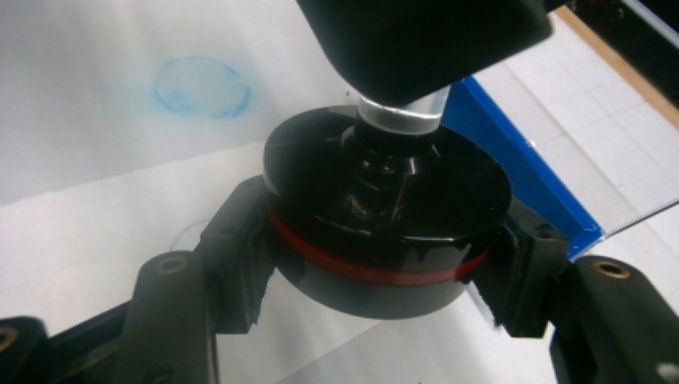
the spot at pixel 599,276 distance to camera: 6.3 cm
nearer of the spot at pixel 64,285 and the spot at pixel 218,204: the spot at pixel 64,285
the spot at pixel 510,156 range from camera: 20.8 cm
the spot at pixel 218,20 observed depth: 21.6 cm
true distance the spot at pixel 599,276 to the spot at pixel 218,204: 13.7 cm
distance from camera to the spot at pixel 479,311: 16.5 cm
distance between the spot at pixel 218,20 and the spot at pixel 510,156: 19.8 cm
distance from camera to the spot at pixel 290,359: 13.1 cm
